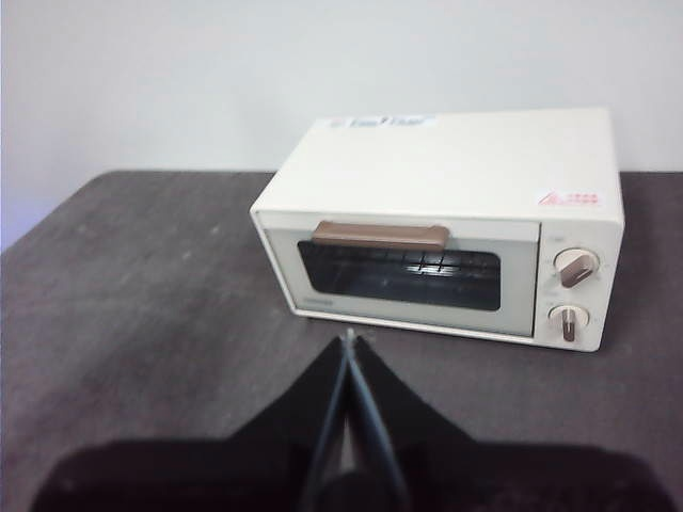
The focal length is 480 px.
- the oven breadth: 354 mm
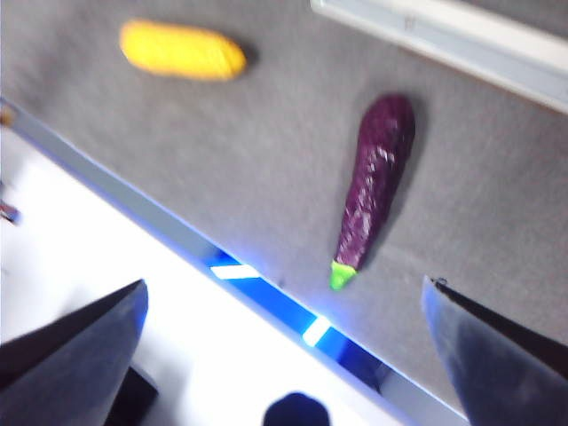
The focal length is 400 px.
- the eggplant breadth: 35 mm
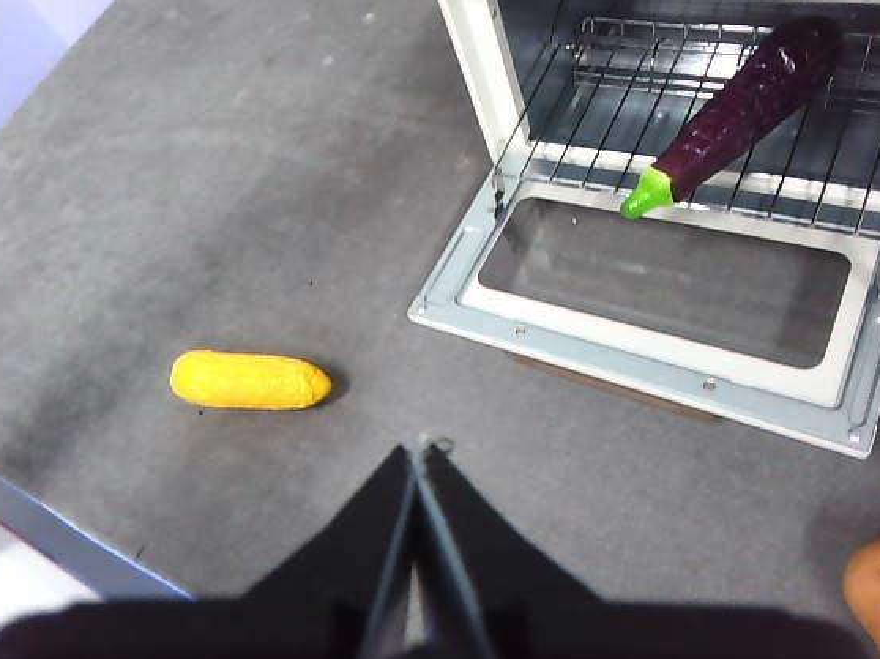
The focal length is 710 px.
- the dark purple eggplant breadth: 38 mm
